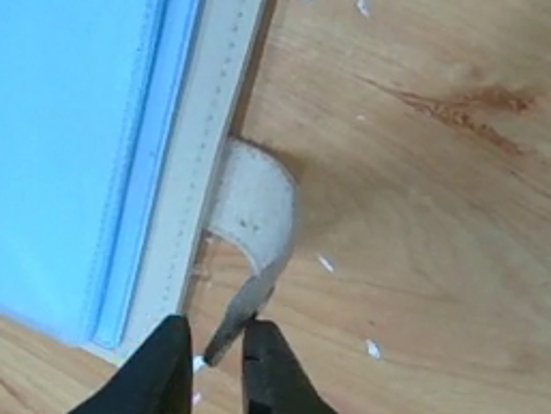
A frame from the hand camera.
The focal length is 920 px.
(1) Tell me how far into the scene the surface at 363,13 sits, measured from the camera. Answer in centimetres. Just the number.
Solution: 16.2
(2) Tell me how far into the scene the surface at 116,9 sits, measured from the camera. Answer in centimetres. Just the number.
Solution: 16.8
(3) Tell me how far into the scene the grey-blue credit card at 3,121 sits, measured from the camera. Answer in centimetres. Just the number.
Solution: 18.6
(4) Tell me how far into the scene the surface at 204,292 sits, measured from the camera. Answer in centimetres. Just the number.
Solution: 19.9
